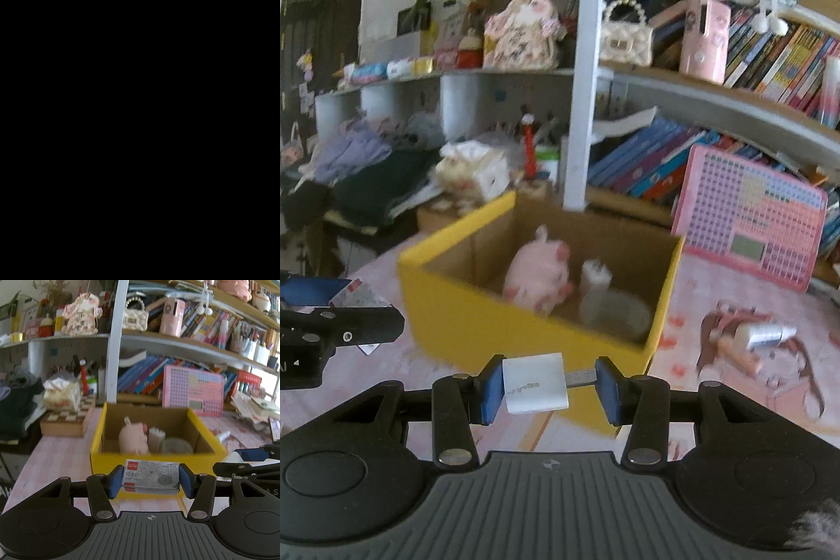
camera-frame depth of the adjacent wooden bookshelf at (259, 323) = 61.5cm
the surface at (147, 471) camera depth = 13.9cm
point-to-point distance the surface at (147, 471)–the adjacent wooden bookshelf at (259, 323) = 103.1cm
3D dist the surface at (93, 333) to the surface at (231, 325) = 66.4cm
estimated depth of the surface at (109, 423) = 43.8cm
